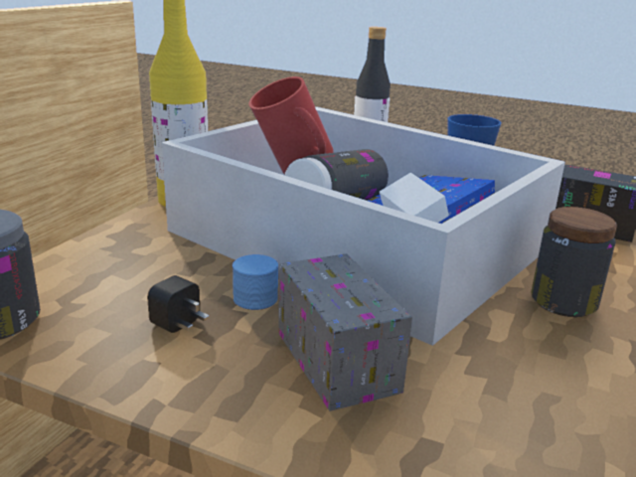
- Is the camera more than 410 mm away from the block at <414, 199>?
- yes
- Is the camera more than 300 mm away from the jar at <573, 261>?
- yes
- Is the camera more than 800 mm away from the box at <343, 330>?
- no
- Is the camera more than 500 mm away from the mug at <289, 121>?
- yes
- Is the camera more than 600 mm away from the spot at pixel <134, 150>?
- yes
